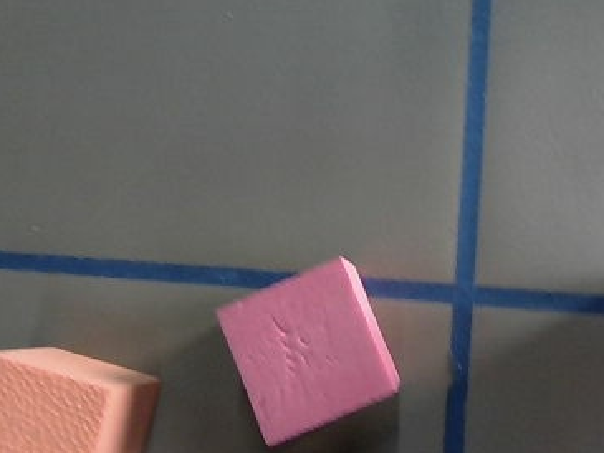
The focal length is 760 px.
> At what distance from the camera does pixel 525,369 appear?
36.6 centimeters
> depth from camera for pixel 164,22
41.7 centimeters
> Quick one: depth of pixel 258,443?
38.3 centimeters
> Give an estimate of the distance between pixel 164,22 and pixel 421,7.
13.6 centimeters
> In the actual world, pixel 219,123 is how far from pixel 258,443?
16.6 centimeters
> Estimate how far from the lens pixel 33,230 is.
41.5 centimeters
